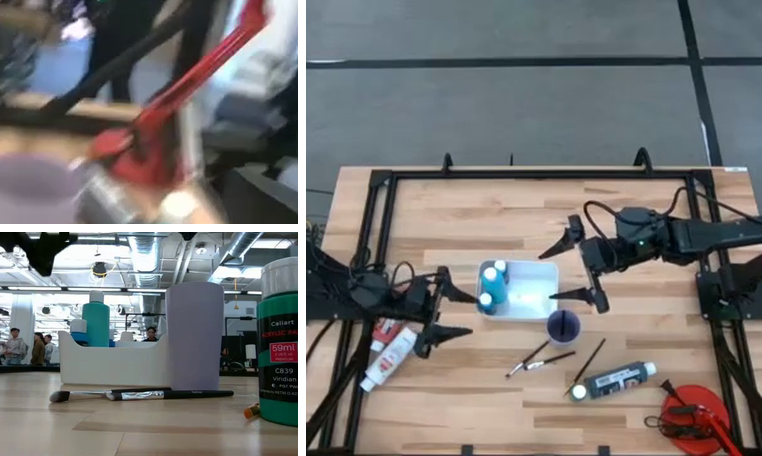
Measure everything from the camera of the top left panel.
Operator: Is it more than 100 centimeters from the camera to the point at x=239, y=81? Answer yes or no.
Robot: yes
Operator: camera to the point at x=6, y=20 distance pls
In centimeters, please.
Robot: 178.0 centimeters
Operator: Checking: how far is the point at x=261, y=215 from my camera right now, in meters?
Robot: 0.096 meters
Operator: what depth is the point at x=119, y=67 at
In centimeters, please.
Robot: 70.2 centimeters
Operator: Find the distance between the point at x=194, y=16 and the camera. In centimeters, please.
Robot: 69.2 centimeters
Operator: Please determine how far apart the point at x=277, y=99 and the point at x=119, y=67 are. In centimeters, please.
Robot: 31.5 centimeters
